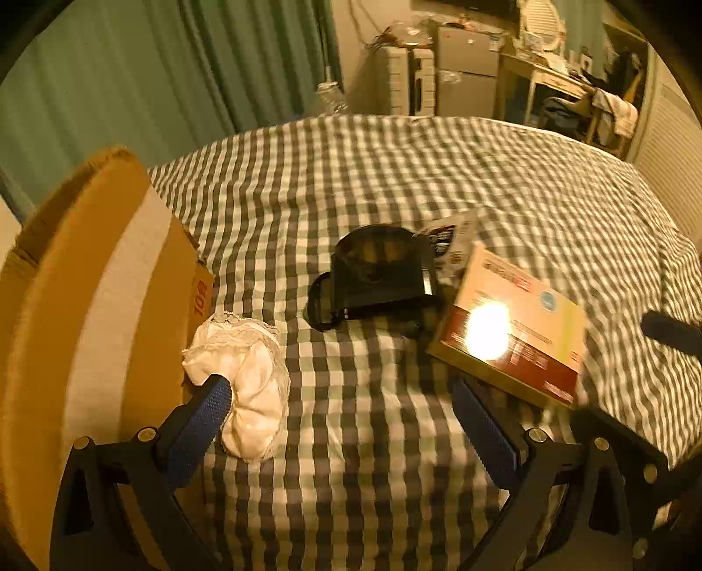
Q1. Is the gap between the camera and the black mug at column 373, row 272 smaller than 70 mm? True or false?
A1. False.

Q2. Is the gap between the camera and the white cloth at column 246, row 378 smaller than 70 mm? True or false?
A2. False.

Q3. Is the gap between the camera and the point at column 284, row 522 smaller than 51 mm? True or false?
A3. False.

